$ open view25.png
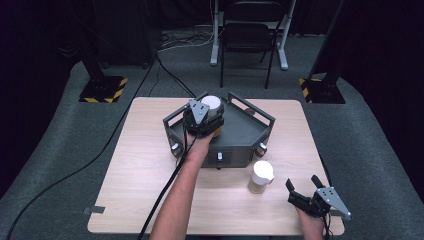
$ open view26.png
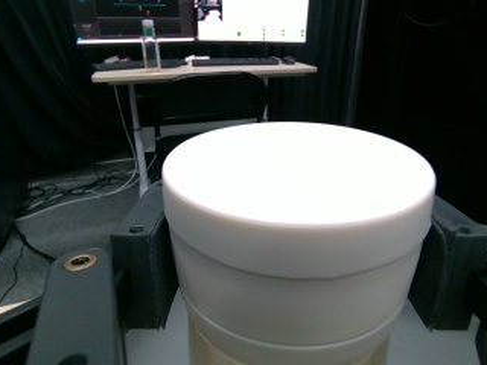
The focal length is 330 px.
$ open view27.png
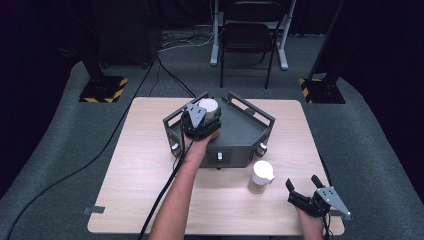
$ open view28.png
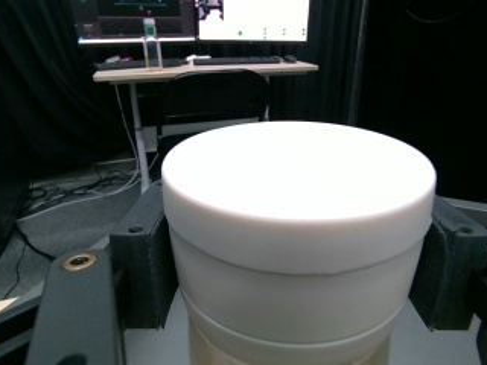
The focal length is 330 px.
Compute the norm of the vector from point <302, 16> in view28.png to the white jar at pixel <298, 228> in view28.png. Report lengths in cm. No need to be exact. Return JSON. {"result_cm": 205}
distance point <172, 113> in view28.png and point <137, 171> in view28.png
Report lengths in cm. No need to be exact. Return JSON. {"result_cm": 100}
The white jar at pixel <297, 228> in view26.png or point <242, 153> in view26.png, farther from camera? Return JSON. {"result": "point <242, 153> in view26.png"}
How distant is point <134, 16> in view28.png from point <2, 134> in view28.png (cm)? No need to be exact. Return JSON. {"result_cm": 88}
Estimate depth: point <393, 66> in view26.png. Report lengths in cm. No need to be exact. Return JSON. {"result_cm": 134}
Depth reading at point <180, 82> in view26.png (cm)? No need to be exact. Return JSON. {"result_cm": 118}
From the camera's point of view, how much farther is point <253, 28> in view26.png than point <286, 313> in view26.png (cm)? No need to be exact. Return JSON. {"result_cm": 181}
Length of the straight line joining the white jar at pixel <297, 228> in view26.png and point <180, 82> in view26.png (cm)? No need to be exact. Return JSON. {"result_cm": 120}
